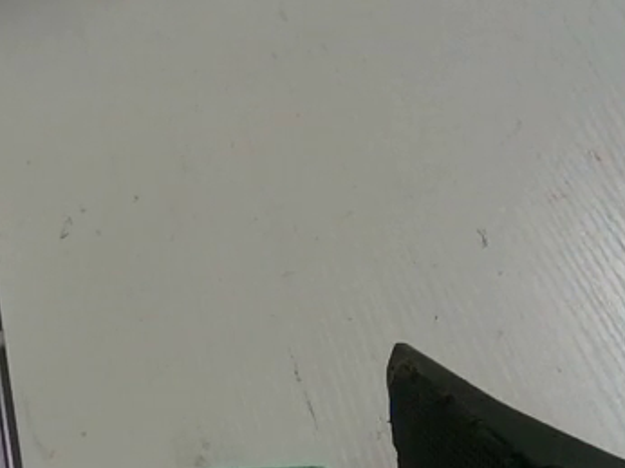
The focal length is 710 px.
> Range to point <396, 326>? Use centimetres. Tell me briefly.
I'd estimate 29.5 cm.
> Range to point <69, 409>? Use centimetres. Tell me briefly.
I'd estimate 33.8 cm.
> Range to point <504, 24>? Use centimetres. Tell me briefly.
I'd estimate 32.5 cm.
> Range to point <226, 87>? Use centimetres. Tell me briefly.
I'd estimate 37.1 cm.
